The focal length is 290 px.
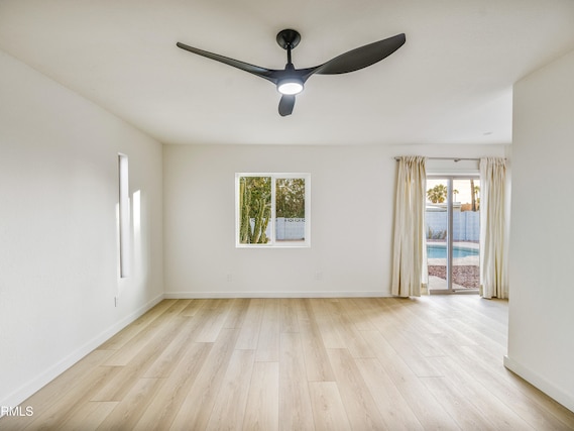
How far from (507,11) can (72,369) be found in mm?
3874

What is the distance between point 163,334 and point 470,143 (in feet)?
16.6

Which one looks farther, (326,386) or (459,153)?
(459,153)

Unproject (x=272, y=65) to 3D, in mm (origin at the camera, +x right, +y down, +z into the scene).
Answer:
(-100, -1053, 2040)

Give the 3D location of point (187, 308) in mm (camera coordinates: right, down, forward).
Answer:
(-1391, 1291, 4038)

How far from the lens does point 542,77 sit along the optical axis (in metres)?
2.18

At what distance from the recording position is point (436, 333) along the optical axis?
3222 millimetres

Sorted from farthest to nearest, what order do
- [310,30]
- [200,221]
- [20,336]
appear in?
[200,221], [20,336], [310,30]

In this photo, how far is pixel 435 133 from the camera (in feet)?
12.8

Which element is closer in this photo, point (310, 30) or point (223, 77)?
point (310, 30)

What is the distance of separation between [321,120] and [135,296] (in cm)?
312

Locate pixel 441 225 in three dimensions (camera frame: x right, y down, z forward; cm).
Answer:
(251, 16, 478)

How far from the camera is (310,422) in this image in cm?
183

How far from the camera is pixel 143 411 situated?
1930 millimetres

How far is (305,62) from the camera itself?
2002 millimetres

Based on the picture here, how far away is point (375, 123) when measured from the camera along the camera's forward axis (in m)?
3.45

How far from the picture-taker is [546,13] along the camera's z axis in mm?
1547

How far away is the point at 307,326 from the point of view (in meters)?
3.39

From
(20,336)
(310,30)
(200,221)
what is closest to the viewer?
(310,30)

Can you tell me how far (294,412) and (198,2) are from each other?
2446 mm

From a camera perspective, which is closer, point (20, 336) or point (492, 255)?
point (20, 336)

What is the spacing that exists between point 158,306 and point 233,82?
10.8ft

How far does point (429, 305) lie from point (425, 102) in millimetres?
2833
